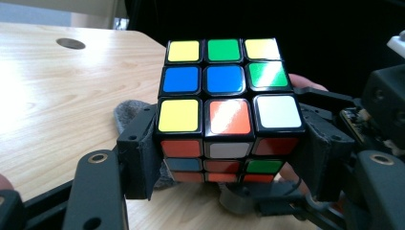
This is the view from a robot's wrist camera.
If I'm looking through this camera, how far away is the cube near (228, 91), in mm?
88 millimeters

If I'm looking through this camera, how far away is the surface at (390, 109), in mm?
116 millimeters

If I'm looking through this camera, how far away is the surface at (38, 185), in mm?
180 millimeters

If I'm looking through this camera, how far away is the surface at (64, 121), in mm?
247 millimeters

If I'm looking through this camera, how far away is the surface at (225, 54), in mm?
98 millimeters

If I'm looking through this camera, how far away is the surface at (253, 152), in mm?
87 millimeters

